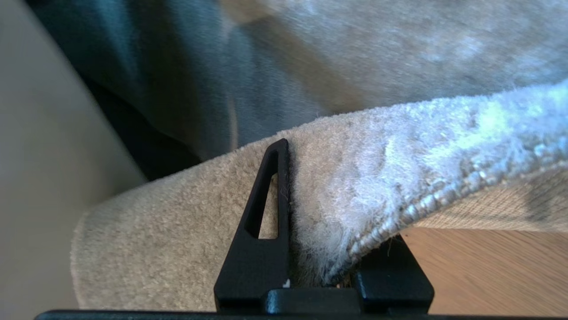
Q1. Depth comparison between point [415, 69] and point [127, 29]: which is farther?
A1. Point [127, 29].

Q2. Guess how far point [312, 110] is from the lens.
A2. 28.3 centimetres.

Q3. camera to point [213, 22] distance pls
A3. 29.6 centimetres.

